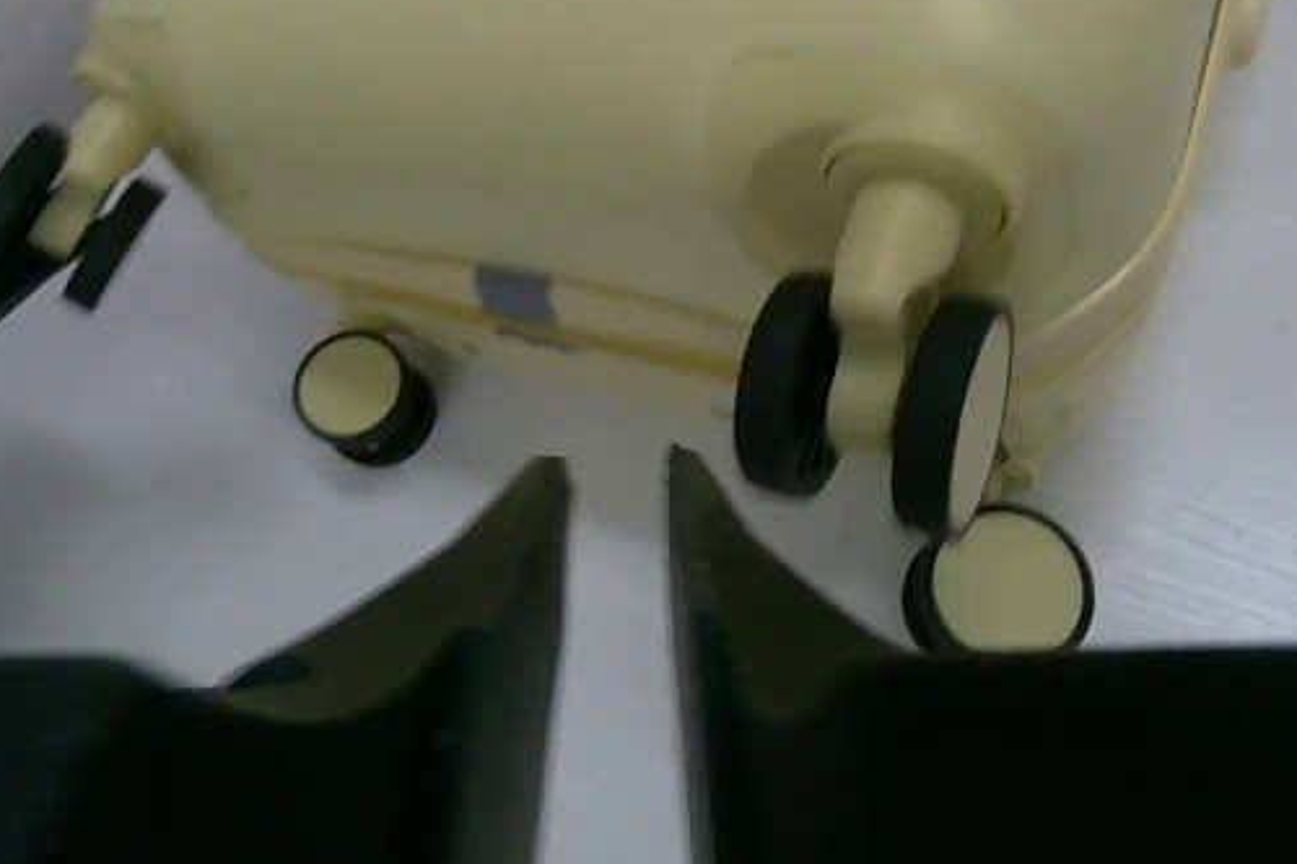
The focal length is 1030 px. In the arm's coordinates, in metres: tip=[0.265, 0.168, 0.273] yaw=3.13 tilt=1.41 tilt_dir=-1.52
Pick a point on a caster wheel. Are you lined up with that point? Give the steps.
Caster wheel: pixel (784, 450)
Going straight down, the gripper lands at: (877, 738)
Offset right in the picture ≈ 0.012 m (measured in the arm's xy plane; from this camera angle, the point appears left of the landing spot)
Offset up in the picture ≈ 0.028 m
Picture right, in the arm's axes = (cos(yaw), sin(yaw)) = (cos(3.13), sin(3.13)) = (-1.000, 0.012)
Picture up, in the arm's axes = (-sin(yaw), cos(yaw)) = (-0.012, -1.000)
Move = offset right * picture right + offset up * picture up = 0.012 * (-1.000, 0.012) + 0.028 * (-0.012, -1.000) = (-0.012, -0.028) m
Target = tip + move = (0.265, 0.168) + (-0.012, -0.028) = (0.253, 0.140) m
Distance to move = sqrt((-0.012)^2 + (-0.028)^2) = 0.030 m
Lined up (within 0.02 m)? 0.030 >= 0.02, so no
